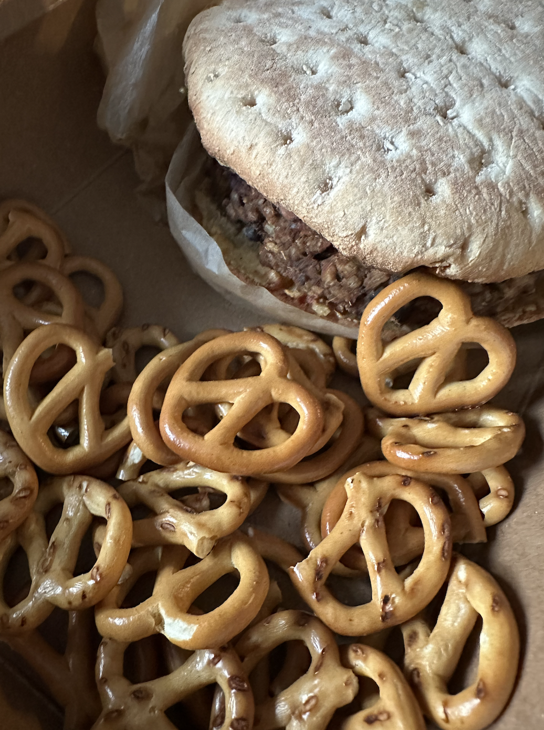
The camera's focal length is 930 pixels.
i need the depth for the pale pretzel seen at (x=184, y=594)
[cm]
24.4
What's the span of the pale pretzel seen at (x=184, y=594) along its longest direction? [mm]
46
